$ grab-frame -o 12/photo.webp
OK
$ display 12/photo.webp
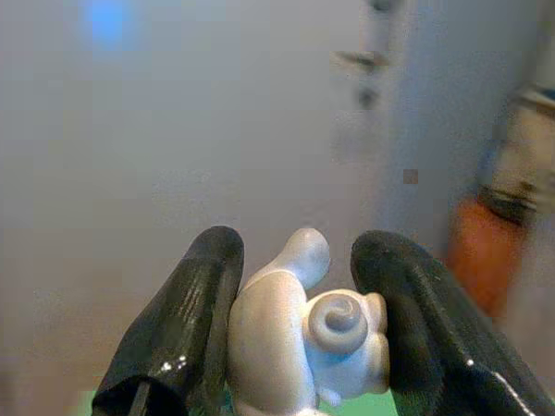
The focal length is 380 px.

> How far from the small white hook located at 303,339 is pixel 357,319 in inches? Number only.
0.4
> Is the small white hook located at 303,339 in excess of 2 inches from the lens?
yes
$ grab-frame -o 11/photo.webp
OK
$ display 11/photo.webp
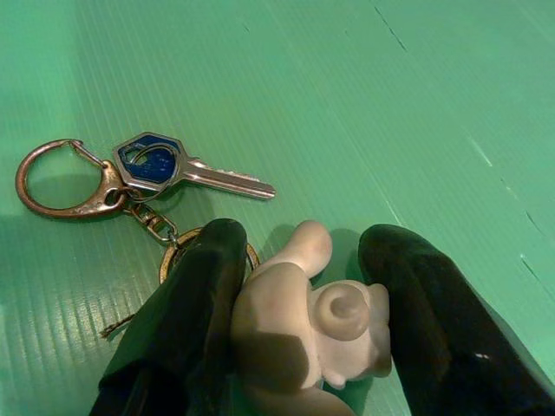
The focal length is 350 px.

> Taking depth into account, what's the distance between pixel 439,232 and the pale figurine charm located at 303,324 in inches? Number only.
2.9
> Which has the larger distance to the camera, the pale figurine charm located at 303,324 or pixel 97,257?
pixel 97,257
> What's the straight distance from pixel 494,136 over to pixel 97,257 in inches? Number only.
6.3
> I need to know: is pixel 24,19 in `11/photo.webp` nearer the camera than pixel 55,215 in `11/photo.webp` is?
no
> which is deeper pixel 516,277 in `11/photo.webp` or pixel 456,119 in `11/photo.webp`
pixel 456,119 in `11/photo.webp`
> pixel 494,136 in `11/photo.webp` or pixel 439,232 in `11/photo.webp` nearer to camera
pixel 439,232 in `11/photo.webp`
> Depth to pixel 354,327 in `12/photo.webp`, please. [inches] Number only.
2.8
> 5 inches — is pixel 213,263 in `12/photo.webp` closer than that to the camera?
yes
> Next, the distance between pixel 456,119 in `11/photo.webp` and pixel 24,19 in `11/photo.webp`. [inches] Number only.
7.1
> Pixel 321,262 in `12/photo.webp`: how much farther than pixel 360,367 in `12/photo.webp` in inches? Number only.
0.9
